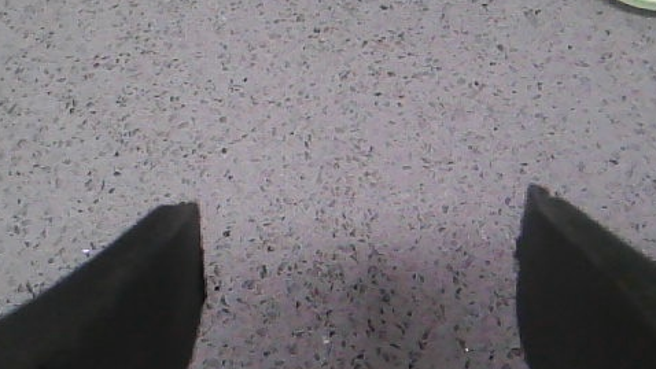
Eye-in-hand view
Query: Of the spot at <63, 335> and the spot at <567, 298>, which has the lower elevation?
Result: the spot at <567, 298>
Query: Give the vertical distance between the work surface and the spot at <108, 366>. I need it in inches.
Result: 6.2in
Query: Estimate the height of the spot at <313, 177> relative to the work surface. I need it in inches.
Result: 0.0in
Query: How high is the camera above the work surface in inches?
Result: 9.5in
